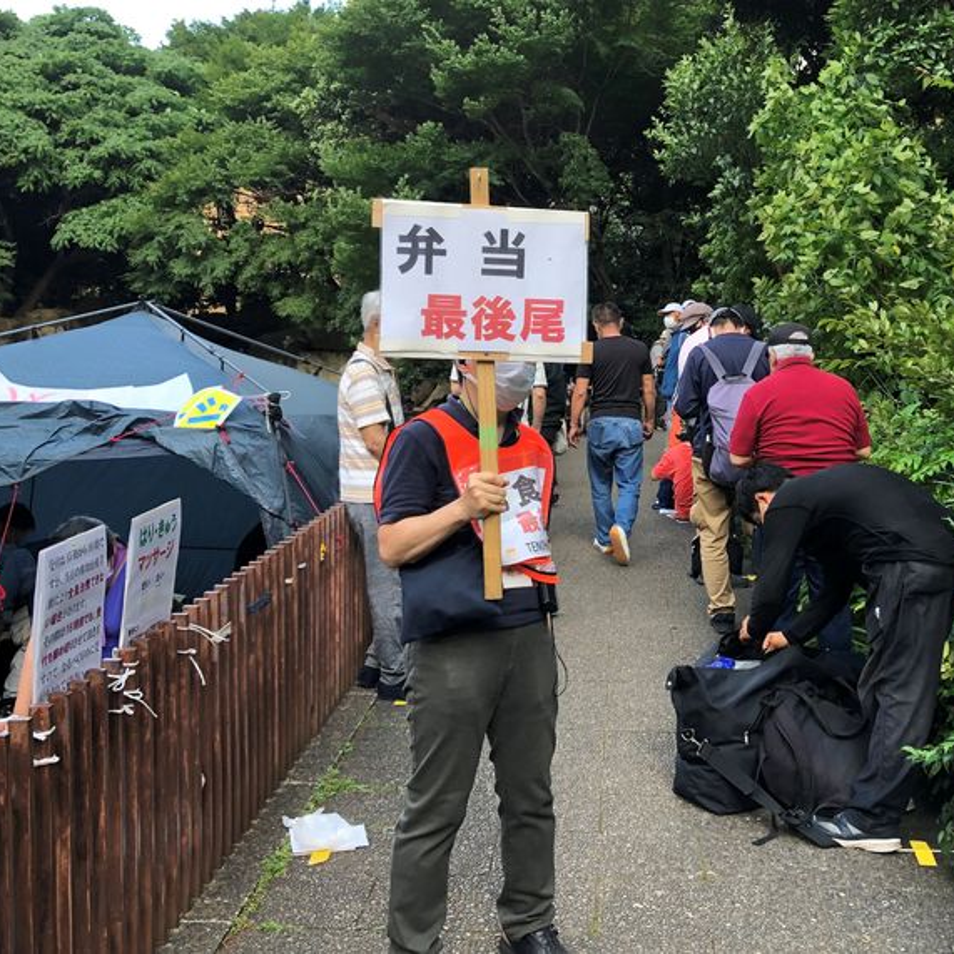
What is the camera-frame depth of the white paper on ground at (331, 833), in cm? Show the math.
Opposite edges: (287, 836), (365, 827)
Physical size across the line of sight ≈ 29.5 cm
Size in pixels = √((365 − 287)² + (836 − 827)²) = 79 px
Focal length ≈ 1050 px
Depth = focal length × physical size ÷ size in pixels = 1050 × 29.5 ÷ 79 = 392.1 cm
